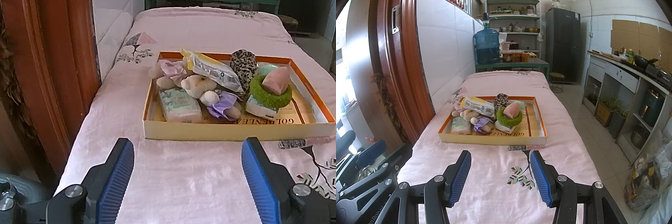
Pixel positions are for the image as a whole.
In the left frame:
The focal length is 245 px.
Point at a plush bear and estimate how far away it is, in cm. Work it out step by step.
Pixel: (200, 86)
Edges: (186, 91), (208, 78)
Apparent size = sqrt((208 - 186)^2 + (91 - 78)^2) = 26 px
Real size ≈ 4.1 cm
Distance from the camera = focal length * real size / apparent size = 245 * 4.1 / 26 = 38.6 cm
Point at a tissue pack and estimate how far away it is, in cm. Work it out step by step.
Pixel: (180, 105)
Edges: (162, 110), (198, 102)
Apparent size = sqrt((198 - 162)^2 + (110 - 102)^2) = 37 px
Real size ≈ 5.6 cm
Distance from the camera = focal length * real size / apparent size = 245 * 5.6 / 37 = 37.1 cm
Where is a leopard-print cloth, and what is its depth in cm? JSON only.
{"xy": [242, 62], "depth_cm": 45.0}
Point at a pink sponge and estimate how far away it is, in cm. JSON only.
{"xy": [276, 78], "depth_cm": 37.2}
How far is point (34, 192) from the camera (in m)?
0.443
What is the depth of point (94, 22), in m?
0.431
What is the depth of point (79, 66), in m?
0.386
